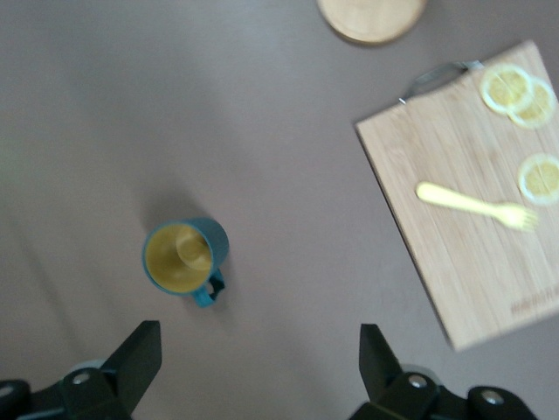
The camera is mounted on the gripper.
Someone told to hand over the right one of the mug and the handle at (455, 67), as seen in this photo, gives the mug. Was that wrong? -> yes
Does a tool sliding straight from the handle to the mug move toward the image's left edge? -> yes
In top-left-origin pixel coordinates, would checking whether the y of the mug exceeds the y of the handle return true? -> yes
